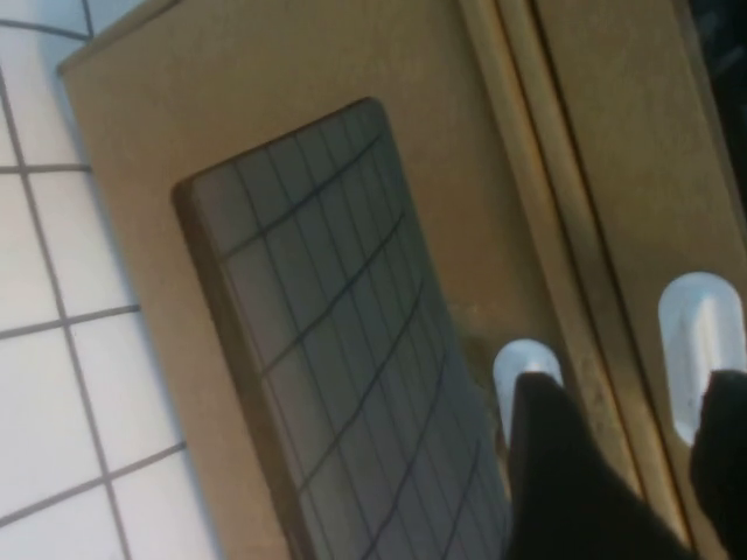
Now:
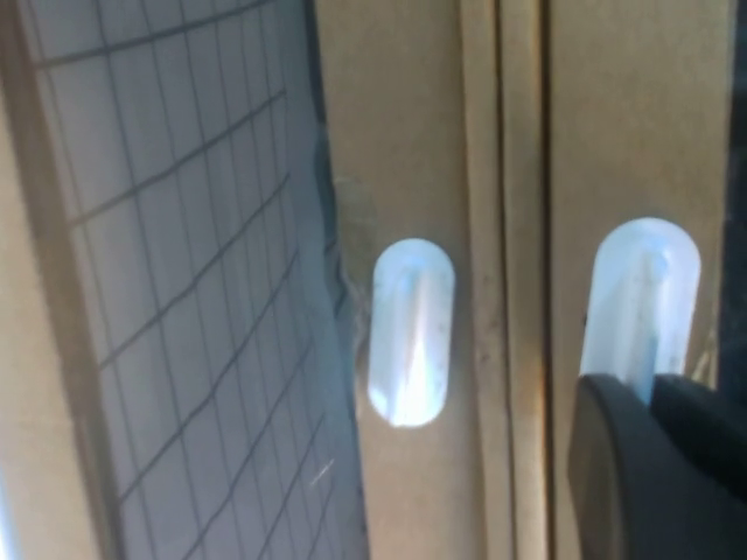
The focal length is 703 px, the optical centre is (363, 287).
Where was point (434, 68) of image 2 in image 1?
[501, 211]
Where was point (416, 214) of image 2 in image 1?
[515, 320]
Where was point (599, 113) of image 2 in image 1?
[637, 216]
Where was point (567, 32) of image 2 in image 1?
[595, 164]
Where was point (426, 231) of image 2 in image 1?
[525, 332]
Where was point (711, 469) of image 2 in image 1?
on the gripper
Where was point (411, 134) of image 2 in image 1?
[496, 261]
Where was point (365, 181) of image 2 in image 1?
[470, 303]
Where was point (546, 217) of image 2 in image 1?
[619, 302]
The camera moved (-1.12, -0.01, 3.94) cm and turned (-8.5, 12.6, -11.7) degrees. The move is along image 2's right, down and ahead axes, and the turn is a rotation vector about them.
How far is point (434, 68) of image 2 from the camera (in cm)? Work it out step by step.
Same point in image 1: (501, 211)
Lens distortion: small
Without the rotation = (501, 211) rotated by (8.5, -12.6, 11.7) degrees = (370, 120)
Parallax in x = 370 - 434 = -64 px
Pixels from centre = 370 - 363 = 7 px
Depth = (focal length · move right - pixels from centre · move ahead) / parallax = (703 · (-1.12) - 7 · 3.94) / (-64) = (-787.36 - 27.58) / (-64) = -814.94 / (-64) = 12.7 cm
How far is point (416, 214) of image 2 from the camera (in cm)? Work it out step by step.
Same point in image 1: (515, 320)
Lens distortion: small
Without the rotation = (515, 320) rotated by (8.5, -12.6, 11.7) degrees = (360, 230)
Parallax in x = 360 - 416 = -56 px
Pixels from centre = 360 - 363 = -3 px
Depth = (focal length · move right - pixels from centre · move ahead) / parallax = (703 · (-1.12) - (-3) · 3.94) / (-56) = (-787.36 - (-11.82)) / (-56) = -775.54 / (-56) = 13.8 cm
